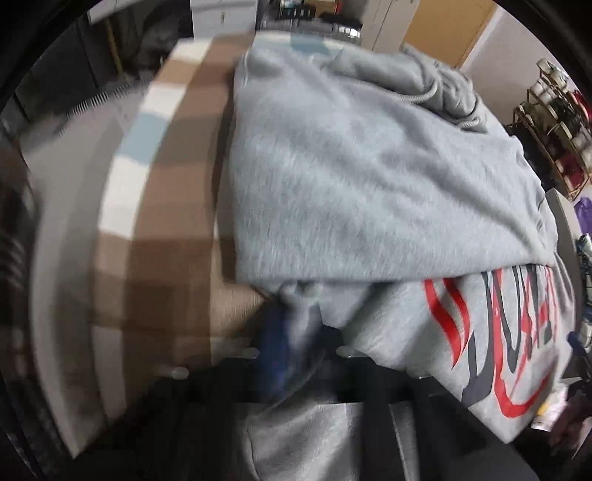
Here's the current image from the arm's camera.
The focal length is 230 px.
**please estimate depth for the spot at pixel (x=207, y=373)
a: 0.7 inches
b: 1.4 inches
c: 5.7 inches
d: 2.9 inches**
d

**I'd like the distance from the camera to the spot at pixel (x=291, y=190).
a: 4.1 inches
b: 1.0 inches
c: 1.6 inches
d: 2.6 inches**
a

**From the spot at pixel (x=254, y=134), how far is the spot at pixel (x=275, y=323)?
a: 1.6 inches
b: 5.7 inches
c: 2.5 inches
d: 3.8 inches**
d

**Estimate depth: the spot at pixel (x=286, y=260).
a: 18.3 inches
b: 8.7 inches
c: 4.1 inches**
c

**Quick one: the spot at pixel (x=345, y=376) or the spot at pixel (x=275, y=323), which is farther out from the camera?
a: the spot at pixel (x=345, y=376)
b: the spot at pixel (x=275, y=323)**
b

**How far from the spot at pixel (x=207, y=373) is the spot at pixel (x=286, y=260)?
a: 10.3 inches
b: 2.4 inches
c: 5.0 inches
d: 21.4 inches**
b

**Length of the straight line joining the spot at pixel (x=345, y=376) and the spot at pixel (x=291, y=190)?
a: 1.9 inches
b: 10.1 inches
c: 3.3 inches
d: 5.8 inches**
c

